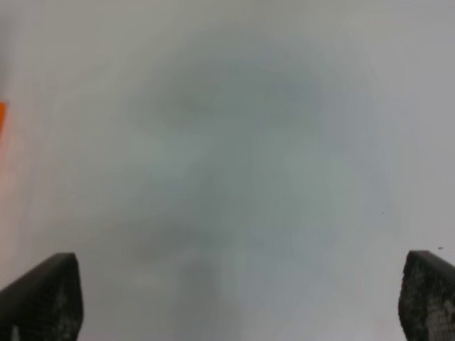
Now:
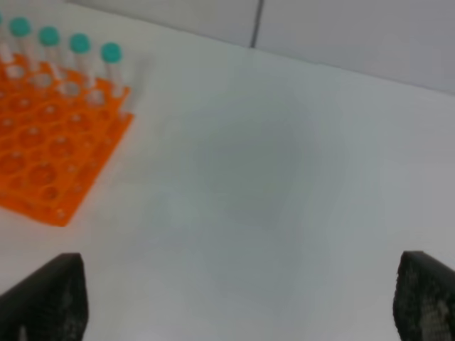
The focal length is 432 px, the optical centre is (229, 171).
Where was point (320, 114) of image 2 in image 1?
[267, 19]
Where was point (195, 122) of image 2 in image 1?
[102, 85]
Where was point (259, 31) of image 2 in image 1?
out of view
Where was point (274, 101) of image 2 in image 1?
[202, 20]
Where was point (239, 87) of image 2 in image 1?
[151, 16]
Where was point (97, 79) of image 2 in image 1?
out of view
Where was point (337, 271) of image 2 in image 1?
[337, 236]
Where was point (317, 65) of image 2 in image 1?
out of view
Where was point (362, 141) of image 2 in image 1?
[333, 39]
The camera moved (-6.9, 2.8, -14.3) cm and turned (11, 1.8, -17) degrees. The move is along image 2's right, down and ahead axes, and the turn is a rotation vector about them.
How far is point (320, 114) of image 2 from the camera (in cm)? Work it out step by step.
In image 1: (267, 19)
Lens distortion: small
Corrected for the turn = (267, 19) rotated by (-11, -1.8, 17) degrees = (281, 121)
Parallax in x = 281 − 320 = -39 px
Pixels from centre = 281 − 229 = 52 px
Depth = (focal length × move right − pixels from centre × move ahead) / parallax = (432 × (-6.9) − 52 × (-14.3)) / (-39) = (-2980.8 − (-743.6)) / (-39) = -2237.2 / (-39) = 57.4 cm
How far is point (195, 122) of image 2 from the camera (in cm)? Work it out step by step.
In image 1: (102, 85)
Lens distortion: small
Corrected for the turn = (102, 85) rotated by (-11, -1.8, 17) degrees = (109, 133)
Parallax in x = 109 − 195 = -86 px
Pixels from centre = 109 − 229 = -120 px
Depth = (focal length × move right − pixels from centre × move ahead) / parallax = (432 × (-6.9) − (-120) × (-14.3)) / (-86) = (-2980.8 − 1716) / (-86) = -4696.8 / (-86) = 54.6 cm
